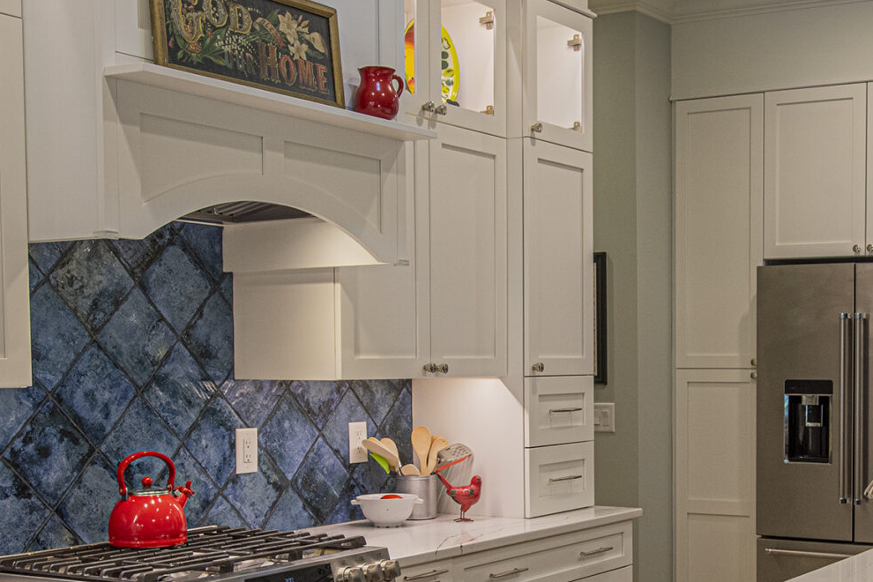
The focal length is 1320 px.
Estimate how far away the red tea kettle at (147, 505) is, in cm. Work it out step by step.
Edges: (150, 451), (150, 548)
Actual span: about 22.7 cm
Span in the image = 548 - 451 = 97 px
Distance from the camera = focal length * actual span / span in the image = 1320 * 22.7 / 97 = 308.9 cm
